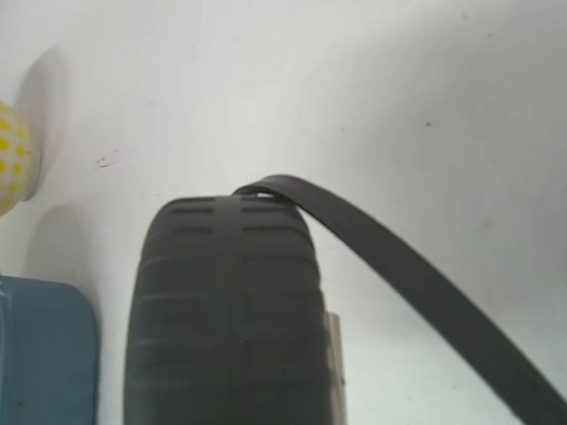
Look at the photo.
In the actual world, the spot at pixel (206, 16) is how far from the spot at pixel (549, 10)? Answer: 162 mm
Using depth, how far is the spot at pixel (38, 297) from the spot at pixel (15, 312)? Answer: 18 mm
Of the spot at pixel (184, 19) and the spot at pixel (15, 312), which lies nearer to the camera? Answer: the spot at pixel (15, 312)
